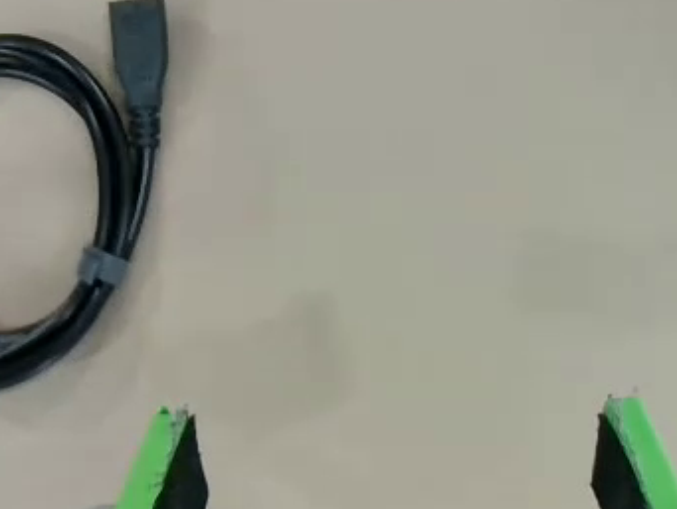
The real-world distance between the surface at 567,125 and the surface at 604,197 is approximately 34 mm.
The range from the camera to the surface at 440,157 is 288 mm.
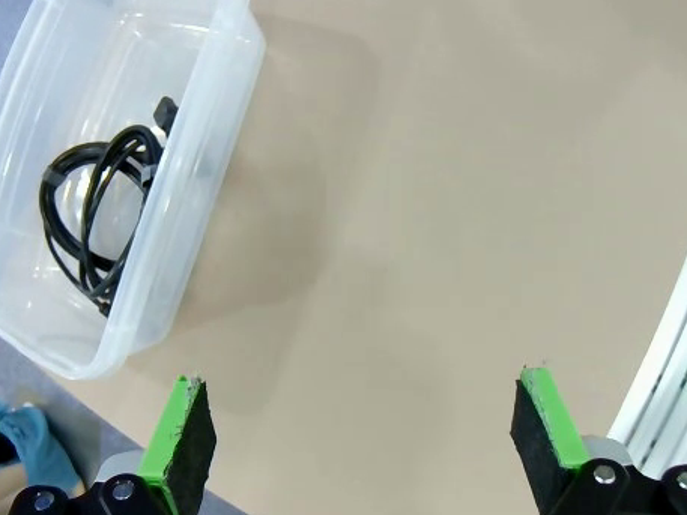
The real-world distance between the surface at 32,323 and the surface at 62,292 is approximately 58 mm.
The range from the camera to the surface at 209,308 is 457 mm.
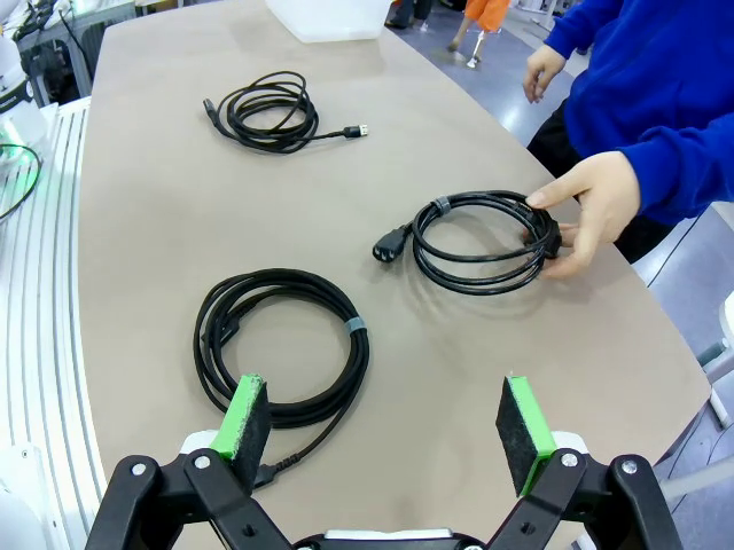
The real-world distance between the surface at 718,267 and the surface at 595,304 is approximately 2459 mm.
The range from the camera to the surface at 198,245 is 386 mm.
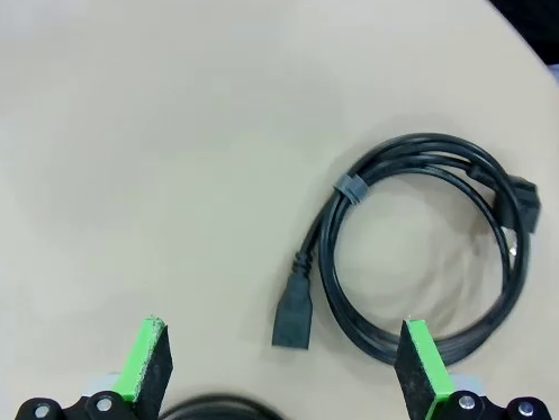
The real-world distance between the surface at 207,163 and the surface at 272,46 is approximately 95 mm.
The range from the camera to the surface at 523,293 is 272 mm.
